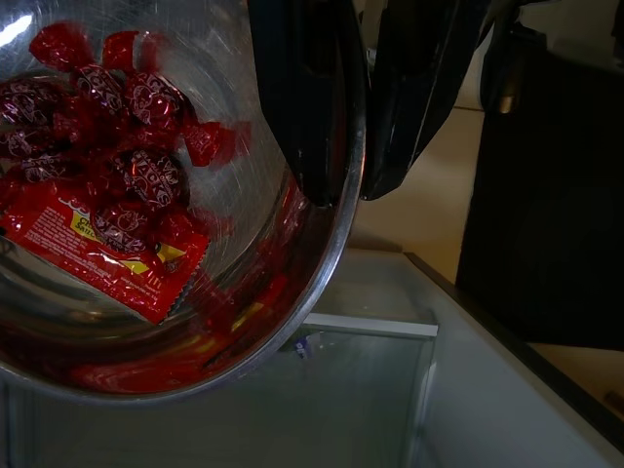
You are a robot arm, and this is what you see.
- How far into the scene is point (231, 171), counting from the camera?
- About 14.7 cm
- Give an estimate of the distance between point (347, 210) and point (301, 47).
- About 3.5 cm
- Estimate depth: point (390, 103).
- About 7.2 cm
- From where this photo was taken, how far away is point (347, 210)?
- About 8.6 cm
